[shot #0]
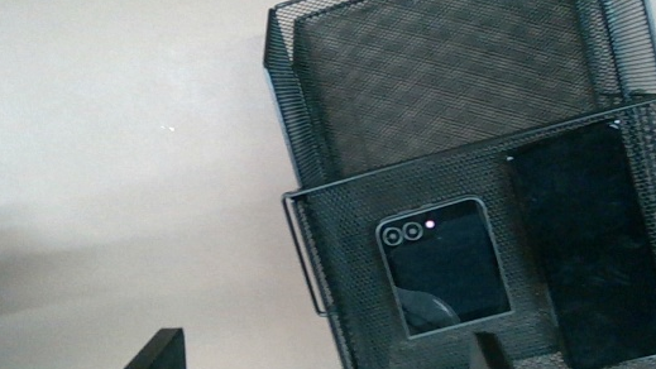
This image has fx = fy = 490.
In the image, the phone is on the right.
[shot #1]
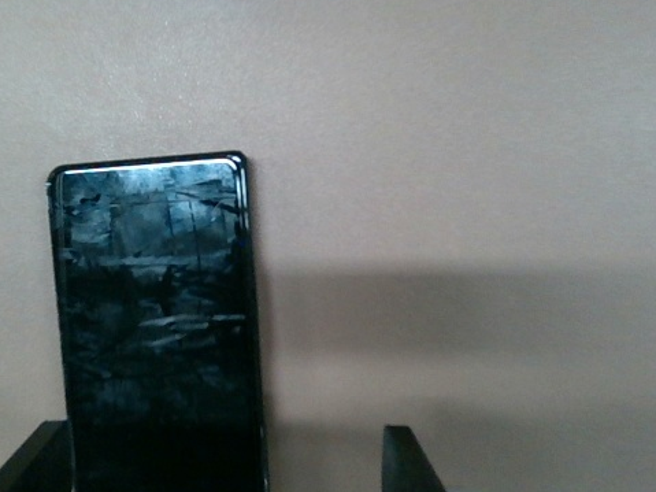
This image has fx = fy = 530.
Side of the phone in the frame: left.
